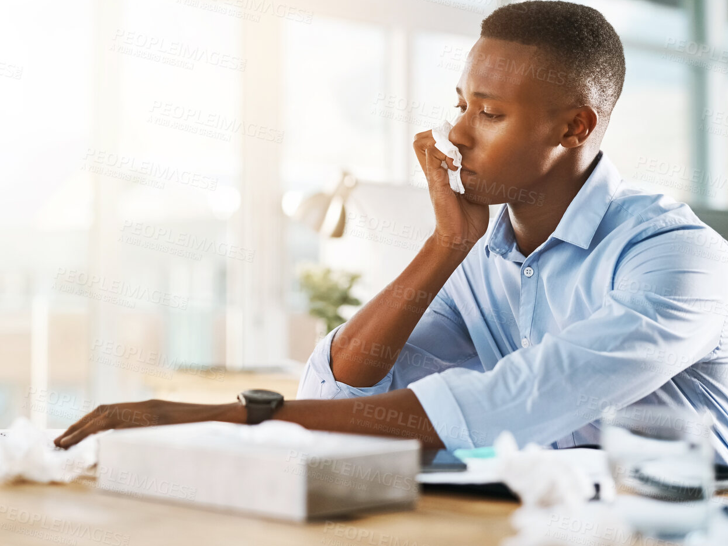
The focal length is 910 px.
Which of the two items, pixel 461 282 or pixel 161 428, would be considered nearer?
pixel 161 428

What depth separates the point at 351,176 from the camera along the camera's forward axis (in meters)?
2.63

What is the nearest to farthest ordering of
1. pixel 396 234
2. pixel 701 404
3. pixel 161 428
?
1. pixel 161 428
2. pixel 701 404
3. pixel 396 234

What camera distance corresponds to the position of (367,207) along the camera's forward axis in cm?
206

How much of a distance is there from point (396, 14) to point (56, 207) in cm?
181

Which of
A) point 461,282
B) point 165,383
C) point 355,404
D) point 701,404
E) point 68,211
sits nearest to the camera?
point 355,404

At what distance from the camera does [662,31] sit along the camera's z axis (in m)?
5.15

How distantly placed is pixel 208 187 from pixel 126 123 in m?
0.42

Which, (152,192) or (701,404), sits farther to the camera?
(152,192)

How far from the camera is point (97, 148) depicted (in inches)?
142

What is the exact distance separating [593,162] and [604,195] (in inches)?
5.6

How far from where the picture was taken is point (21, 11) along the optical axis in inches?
134

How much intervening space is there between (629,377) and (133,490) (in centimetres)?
50

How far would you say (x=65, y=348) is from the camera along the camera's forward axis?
357cm

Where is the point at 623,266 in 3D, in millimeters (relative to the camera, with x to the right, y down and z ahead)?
(333, -8, 1158)

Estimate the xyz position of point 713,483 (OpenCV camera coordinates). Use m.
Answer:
(0.28, 0.17, 0.73)

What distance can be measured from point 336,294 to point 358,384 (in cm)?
139

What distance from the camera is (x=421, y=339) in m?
1.46

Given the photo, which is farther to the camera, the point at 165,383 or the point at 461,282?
the point at 165,383

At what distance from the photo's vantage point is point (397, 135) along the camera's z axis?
4295 millimetres

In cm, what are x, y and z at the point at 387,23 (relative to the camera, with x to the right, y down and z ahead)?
(11, -118, 427)

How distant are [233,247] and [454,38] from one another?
5.09 feet

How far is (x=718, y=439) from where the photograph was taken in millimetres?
1122
